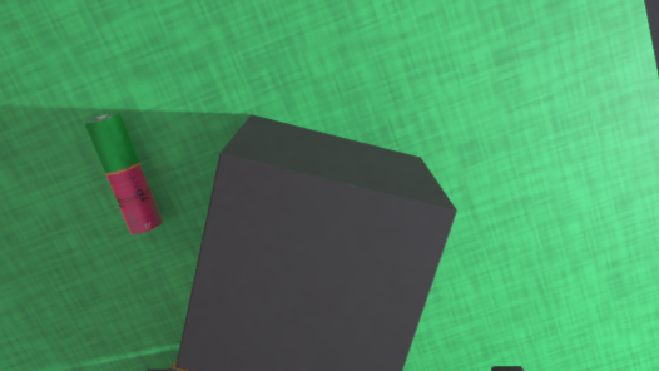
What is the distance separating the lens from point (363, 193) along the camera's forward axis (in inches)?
8.35

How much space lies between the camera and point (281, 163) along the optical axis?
21.5 centimetres

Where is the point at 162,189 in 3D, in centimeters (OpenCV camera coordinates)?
(-9.6, 0.2, 30.6)

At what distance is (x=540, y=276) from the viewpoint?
324mm

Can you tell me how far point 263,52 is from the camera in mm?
283

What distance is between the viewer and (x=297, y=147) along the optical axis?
248mm

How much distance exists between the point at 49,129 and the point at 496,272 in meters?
0.273

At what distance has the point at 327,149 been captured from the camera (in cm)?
25.9

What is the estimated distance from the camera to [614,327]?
1.101 feet

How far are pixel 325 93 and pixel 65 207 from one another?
0.537 feet

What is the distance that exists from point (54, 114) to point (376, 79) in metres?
0.178

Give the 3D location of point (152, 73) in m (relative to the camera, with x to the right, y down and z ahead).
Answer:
(-0.096, -0.061, 0.286)

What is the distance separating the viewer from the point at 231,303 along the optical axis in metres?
0.227

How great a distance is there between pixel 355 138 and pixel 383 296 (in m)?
0.103

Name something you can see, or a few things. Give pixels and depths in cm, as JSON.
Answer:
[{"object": "battery", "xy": [124, 173], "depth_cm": 28.5}, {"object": "box", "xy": [313, 262], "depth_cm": 22.1}]
